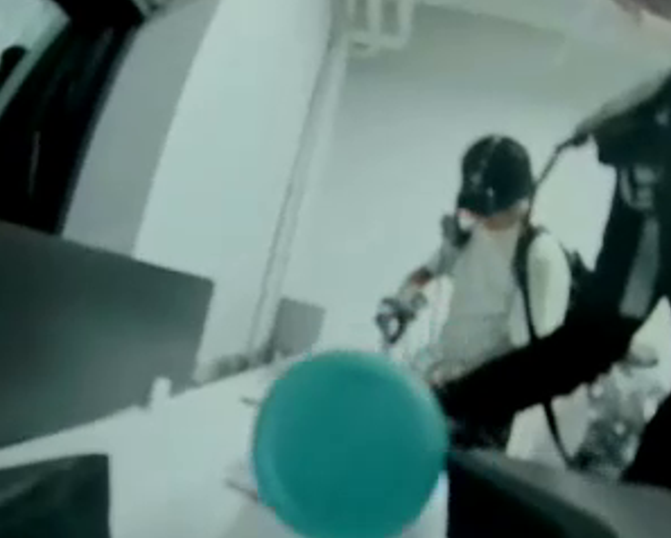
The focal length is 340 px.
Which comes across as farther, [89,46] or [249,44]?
[249,44]

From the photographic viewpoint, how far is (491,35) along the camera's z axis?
2023 mm

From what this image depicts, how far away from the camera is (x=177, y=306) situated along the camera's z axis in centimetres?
52.2

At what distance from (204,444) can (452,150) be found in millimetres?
1985

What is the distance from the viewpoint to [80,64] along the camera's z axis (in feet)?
2.174

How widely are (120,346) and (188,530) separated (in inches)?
10.32

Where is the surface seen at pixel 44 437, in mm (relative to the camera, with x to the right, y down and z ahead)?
(-353, 208, 296)

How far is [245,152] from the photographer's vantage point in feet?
3.613

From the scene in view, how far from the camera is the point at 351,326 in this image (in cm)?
187.1

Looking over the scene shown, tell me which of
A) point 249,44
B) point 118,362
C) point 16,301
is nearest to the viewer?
point 16,301

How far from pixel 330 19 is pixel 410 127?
31.58 inches

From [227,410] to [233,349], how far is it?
0.806 m

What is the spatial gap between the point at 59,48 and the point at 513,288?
1.405 m

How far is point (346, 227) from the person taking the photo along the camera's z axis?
195.1 cm

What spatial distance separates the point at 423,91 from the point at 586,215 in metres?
1.200

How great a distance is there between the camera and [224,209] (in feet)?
3.408

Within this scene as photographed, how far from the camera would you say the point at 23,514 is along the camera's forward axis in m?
0.033

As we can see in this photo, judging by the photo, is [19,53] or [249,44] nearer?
[249,44]

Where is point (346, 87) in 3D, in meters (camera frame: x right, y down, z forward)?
(0.097, -1.170, 2.080)

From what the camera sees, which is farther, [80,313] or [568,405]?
[568,405]

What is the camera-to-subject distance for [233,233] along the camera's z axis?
114.6 centimetres

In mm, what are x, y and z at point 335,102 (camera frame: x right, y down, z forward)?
(20, -1004, 1970)

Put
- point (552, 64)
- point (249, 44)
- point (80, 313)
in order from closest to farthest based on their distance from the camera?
1. point (80, 313)
2. point (249, 44)
3. point (552, 64)
